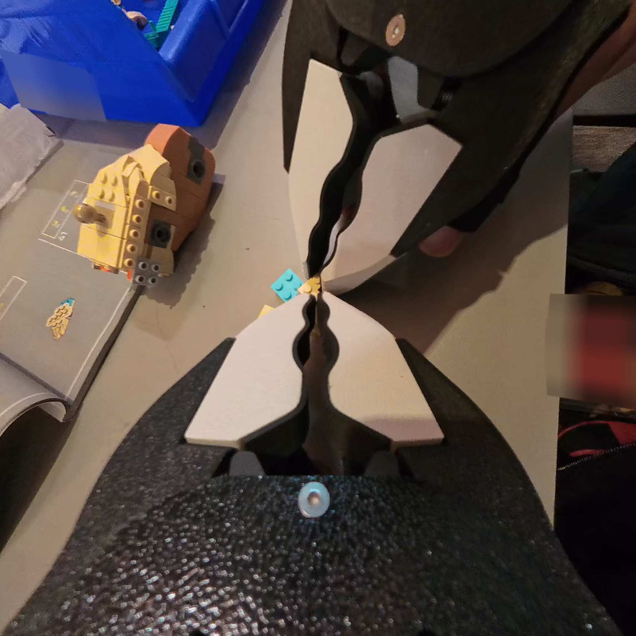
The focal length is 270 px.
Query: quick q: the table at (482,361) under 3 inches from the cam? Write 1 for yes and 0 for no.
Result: 0
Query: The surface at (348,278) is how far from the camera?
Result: About 5.0 inches.
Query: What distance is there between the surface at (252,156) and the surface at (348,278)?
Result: About 5.6 inches.
